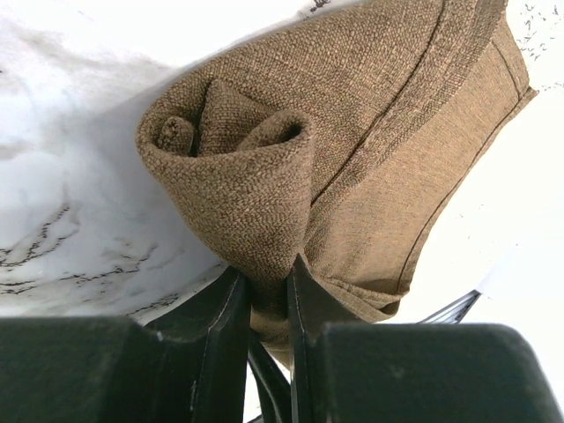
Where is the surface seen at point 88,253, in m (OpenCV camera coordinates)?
(-0.059, 0.011, 0.102)

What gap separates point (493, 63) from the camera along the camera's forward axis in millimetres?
191

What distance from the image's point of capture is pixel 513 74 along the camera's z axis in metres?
0.213

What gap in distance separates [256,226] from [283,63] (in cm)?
5.0

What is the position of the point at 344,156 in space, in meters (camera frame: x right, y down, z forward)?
(0.024, -0.024, 0.141)

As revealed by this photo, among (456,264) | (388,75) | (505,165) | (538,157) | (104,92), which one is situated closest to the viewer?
(104,92)

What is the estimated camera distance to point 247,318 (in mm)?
109

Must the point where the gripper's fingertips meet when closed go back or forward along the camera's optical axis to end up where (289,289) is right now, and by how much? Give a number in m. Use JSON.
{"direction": "back", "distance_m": 0.049}

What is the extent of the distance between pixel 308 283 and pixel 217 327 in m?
0.040

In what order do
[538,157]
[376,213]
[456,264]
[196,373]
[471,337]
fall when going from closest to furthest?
1. [471,337]
2. [196,373]
3. [376,213]
4. [538,157]
5. [456,264]

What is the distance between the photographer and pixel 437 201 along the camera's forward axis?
255mm

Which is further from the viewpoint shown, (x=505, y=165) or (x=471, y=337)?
(x=505, y=165)

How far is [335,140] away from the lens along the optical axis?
13.4 cm

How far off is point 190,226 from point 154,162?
1.01 inches

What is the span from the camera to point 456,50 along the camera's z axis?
0.444ft

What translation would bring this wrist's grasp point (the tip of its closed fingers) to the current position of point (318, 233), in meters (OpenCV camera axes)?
(0.023, -0.010, 0.018)

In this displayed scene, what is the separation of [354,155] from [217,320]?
9.2 cm

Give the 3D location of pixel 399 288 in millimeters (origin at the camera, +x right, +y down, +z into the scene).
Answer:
(103, 65, 306)

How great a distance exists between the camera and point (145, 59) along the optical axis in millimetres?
82

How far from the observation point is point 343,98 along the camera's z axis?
124 mm

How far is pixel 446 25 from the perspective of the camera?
12.8cm

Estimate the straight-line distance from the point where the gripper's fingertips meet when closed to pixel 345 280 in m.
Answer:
0.099

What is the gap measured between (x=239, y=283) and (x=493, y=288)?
2.323 ft

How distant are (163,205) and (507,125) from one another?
0.276m

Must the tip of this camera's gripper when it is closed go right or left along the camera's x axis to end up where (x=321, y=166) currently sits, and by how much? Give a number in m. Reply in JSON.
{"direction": "right", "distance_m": 0.021}

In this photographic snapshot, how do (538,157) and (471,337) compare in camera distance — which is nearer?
(471,337)

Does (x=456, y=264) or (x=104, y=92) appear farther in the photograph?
(x=456, y=264)
